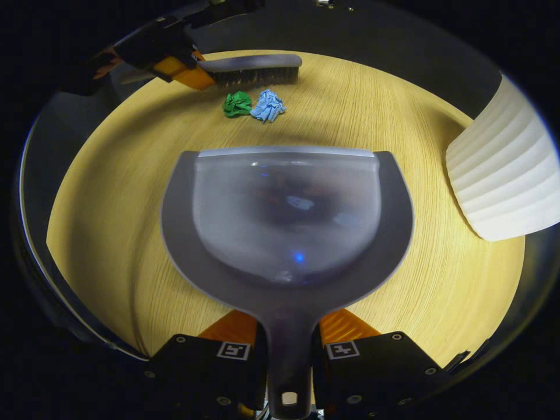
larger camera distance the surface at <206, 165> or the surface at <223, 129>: The surface at <223, 129>
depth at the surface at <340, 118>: 0.207 m
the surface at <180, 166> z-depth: 0.155 m
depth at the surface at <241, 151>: 0.166 m
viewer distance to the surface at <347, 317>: 0.092 m
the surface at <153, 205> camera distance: 0.174 m
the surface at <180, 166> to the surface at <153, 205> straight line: 0.063 m
